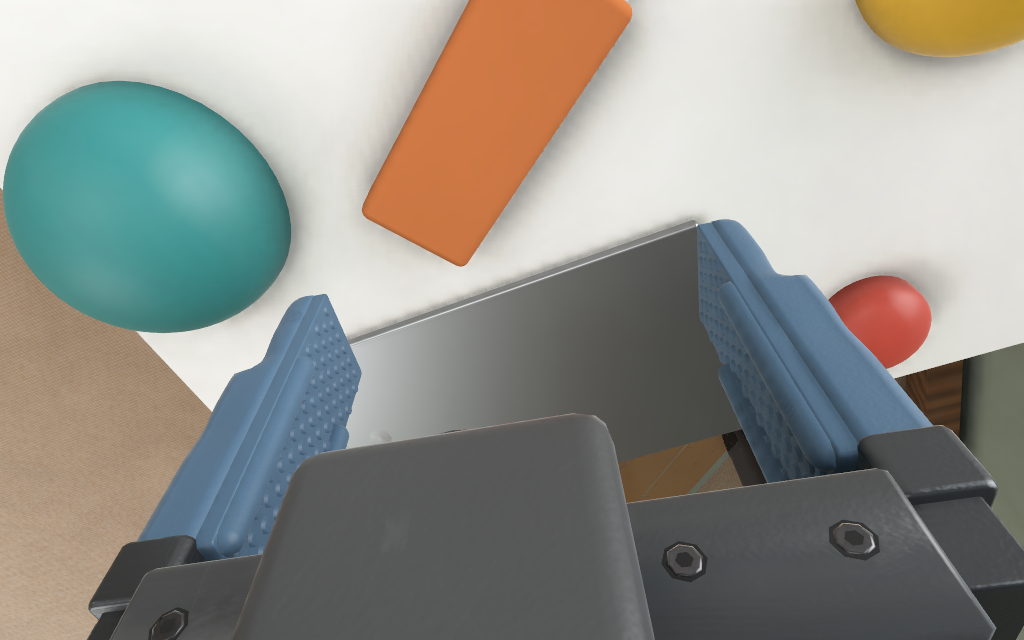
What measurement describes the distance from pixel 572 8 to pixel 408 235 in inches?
4.15

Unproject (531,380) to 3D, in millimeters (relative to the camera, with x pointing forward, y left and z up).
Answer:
(318, -10, -32)

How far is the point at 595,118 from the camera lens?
0.806ft

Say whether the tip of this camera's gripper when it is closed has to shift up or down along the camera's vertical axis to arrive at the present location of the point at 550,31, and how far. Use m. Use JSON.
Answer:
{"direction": "up", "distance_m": 0.095}

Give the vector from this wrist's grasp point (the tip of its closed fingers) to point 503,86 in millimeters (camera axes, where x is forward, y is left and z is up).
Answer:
(56, 4, 80)

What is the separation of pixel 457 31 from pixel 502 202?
6.4cm

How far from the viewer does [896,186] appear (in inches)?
10.44

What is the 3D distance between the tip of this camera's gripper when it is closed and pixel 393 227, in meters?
0.106

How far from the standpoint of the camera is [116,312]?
0.236 m

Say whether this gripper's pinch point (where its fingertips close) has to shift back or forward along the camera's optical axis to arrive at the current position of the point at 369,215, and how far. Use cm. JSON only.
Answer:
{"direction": "forward", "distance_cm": 8.4}

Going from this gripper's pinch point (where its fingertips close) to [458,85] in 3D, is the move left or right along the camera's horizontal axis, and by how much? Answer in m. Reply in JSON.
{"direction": "left", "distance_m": 0.020}

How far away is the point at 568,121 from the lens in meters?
0.246

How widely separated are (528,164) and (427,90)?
1.82 inches

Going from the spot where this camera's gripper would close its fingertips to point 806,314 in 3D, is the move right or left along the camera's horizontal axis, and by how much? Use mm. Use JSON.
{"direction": "right", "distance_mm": 53}

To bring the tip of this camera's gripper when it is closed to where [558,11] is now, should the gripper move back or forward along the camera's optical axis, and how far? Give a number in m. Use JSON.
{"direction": "forward", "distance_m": 0.042}

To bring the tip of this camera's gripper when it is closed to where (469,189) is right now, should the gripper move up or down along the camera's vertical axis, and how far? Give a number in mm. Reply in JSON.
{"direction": "up", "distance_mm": 48}

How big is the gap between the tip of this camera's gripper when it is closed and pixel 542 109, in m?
0.096

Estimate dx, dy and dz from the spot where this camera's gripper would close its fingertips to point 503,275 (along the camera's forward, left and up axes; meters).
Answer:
(0.130, 0.005, 0.017)

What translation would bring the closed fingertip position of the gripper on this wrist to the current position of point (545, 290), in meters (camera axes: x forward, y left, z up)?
(0.128, -0.015, 0.010)

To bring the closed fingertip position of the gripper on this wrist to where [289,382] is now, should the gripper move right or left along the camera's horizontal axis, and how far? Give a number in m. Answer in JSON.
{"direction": "left", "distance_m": 0.048}
